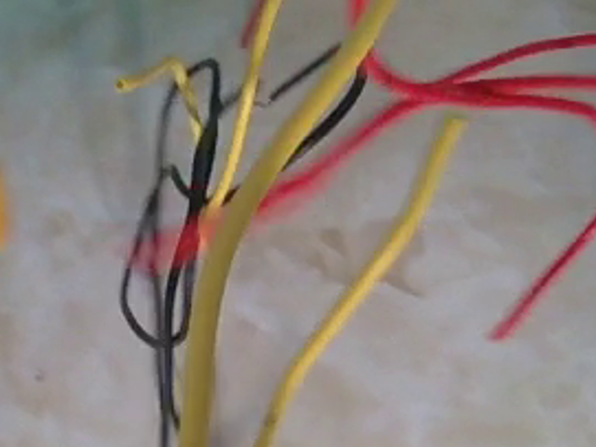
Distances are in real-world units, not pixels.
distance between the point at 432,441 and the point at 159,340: 116 millimeters
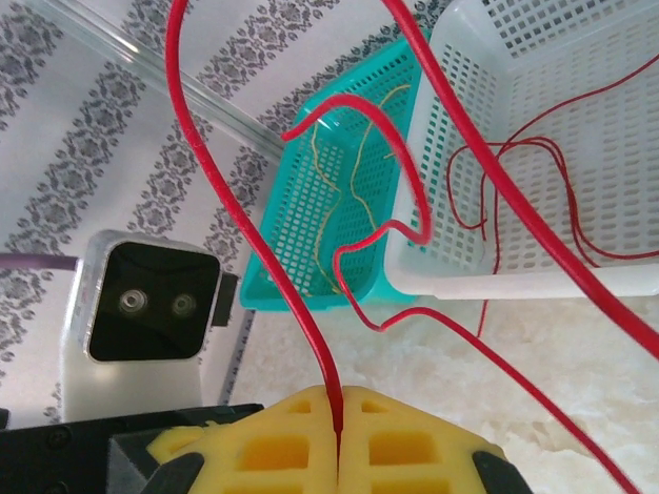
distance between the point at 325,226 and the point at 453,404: 336 millimeters
